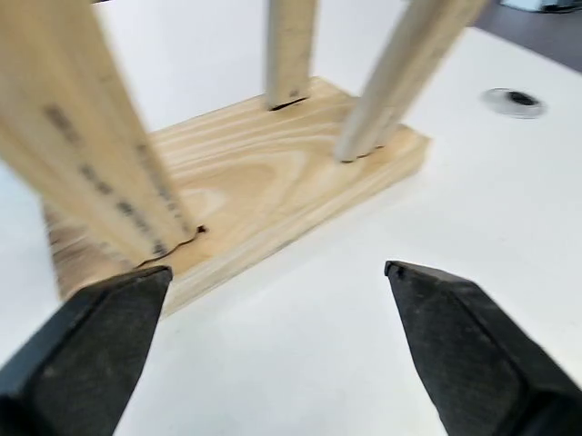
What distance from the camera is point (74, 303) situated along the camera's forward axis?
6.3 cm

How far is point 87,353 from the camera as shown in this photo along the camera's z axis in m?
0.060

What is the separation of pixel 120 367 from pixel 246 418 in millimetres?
78

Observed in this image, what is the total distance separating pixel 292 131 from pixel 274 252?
100 millimetres

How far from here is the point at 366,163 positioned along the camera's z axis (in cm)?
18.8

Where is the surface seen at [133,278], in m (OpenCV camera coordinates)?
(-0.043, 0.010, 0.079)

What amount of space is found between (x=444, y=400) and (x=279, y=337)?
8.9cm

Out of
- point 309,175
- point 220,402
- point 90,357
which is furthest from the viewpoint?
point 309,175

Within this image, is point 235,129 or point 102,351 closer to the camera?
point 102,351

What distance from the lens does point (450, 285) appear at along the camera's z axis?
0.067m

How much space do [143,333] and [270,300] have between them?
3.22 inches

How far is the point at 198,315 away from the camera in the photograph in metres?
0.154

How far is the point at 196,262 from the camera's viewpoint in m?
0.146

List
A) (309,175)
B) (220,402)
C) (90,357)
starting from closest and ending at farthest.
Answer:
1. (90,357)
2. (220,402)
3. (309,175)

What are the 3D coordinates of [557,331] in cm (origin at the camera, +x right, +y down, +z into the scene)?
(14.7, 4.8, 14.7)

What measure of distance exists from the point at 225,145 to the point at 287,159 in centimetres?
4.9

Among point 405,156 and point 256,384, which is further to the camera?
point 405,156

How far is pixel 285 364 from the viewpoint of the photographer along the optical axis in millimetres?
139

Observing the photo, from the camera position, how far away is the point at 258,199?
0.170 m

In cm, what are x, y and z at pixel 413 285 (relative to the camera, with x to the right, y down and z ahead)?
(3.8, 1.3, 8.3)

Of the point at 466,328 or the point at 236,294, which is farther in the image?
the point at 236,294

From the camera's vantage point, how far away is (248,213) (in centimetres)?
16.4
